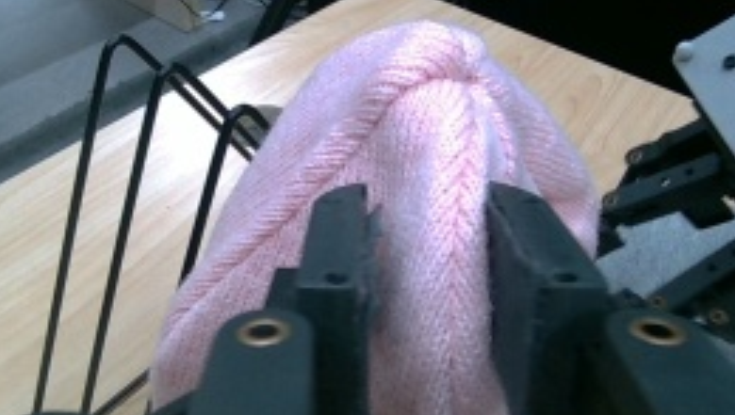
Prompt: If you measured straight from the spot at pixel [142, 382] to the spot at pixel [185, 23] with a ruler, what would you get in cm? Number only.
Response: 151

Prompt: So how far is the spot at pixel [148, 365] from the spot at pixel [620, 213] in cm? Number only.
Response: 24

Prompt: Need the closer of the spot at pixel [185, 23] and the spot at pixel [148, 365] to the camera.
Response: spot at pixel [148, 365]

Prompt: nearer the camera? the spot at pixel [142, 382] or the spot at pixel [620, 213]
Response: spot at pixel [620, 213]

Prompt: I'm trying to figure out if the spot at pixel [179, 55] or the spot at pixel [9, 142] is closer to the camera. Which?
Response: spot at pixel [9, 142]

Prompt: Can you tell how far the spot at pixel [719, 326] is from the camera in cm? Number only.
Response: 24

